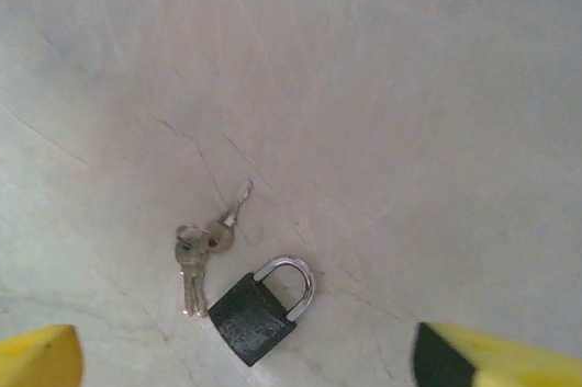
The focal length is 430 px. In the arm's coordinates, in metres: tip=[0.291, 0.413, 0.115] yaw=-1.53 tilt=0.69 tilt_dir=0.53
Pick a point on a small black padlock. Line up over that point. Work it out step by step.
Small black padlock: pixel (249, 317)
Going straight down, the gripper lands at: (334, 294)
Offset right in the picture: about -0.036 m
Offset up in the picture: about -0.010 m
Picture right, in the arm's axes = (cos(yaw), sin(yaw)) = (cos(-1.53), sin(-1.53)) = (0.041, -0.999)
Picture up, in the arm's axes = (-sin(yaw), cos(yaw)) = (0.999, 0.041)
Move = offset right * picture right + offset up * picture up = -0.036 * (0.041, -0.999) + (-0.010) * (0.999, 0.041) = (-0.011, 0.036) m
Goal = tip + move = (0.291, 0.413) + (-0.011, 0.036) = (0.280, 0.449) m
Length of the move = sqrt((-0.011)^2 + 0.036^2) = 0.038 m
Already lined up (within 0.02 m)? 0.038 >= 0.02, so no
